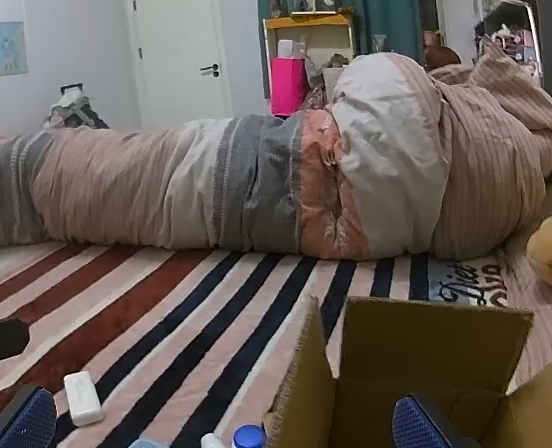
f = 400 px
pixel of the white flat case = [82, 399]
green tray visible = No
